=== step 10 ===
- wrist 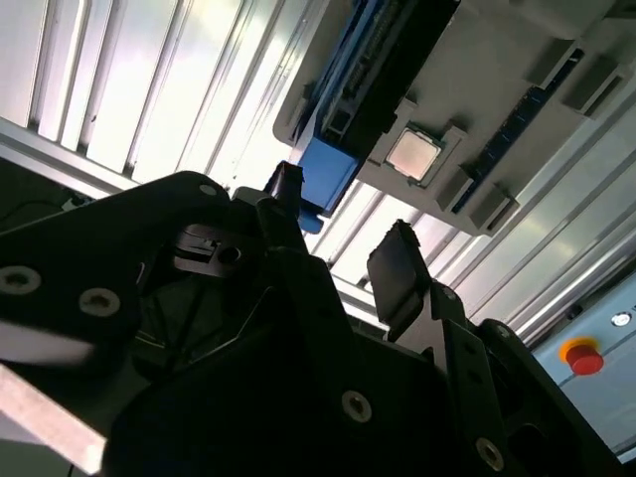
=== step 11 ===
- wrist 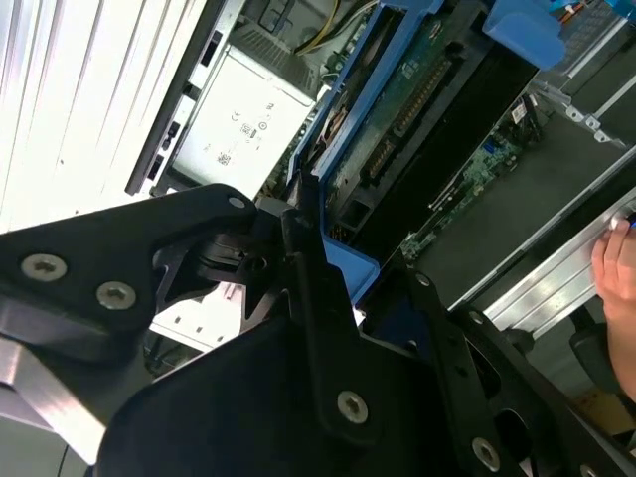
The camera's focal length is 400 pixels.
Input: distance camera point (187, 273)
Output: 10.2 centimeters
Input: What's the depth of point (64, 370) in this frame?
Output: 6.2 centimeters
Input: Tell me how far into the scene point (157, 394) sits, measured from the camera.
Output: 5.9 centimeters
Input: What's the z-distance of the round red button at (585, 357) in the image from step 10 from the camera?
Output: 36.8 centimeters
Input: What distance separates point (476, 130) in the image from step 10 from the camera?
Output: 30.4 centimeters
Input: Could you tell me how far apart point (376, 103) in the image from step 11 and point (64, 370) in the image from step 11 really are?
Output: 11.5 centimeters
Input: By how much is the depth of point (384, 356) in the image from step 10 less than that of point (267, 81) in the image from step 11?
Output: 21.9 centimeters
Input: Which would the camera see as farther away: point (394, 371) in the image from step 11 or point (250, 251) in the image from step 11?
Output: point (250, 251) in the image from step 11
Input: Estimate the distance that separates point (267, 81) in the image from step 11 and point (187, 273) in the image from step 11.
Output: 24.2 centimeters
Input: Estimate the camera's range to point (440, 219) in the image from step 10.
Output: 34.9 centimeters
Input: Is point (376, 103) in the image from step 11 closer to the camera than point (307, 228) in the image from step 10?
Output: yes
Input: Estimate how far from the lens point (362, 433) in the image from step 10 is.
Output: 6.1 centimeters
